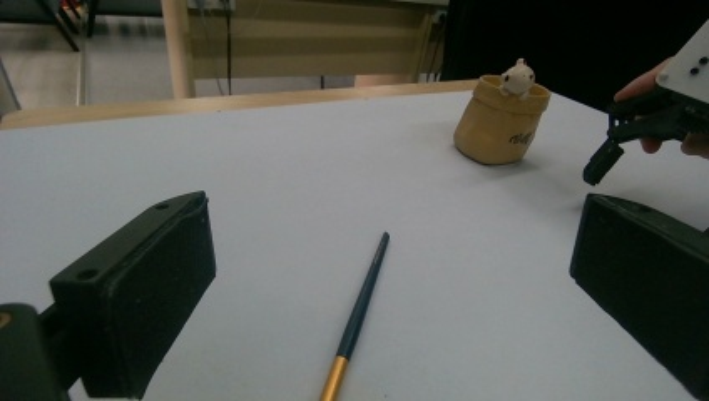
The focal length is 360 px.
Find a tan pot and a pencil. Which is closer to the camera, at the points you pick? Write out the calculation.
Tan pot: at (495, 129), depth ≈ 36.3 cm
Pencil: at (348, 341), depth ≈ 18.1 cm
Comparison: 18.1 < 36.3
Closer: pencil
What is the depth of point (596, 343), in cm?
21.0
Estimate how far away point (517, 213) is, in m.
0.32
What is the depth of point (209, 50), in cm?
144.9
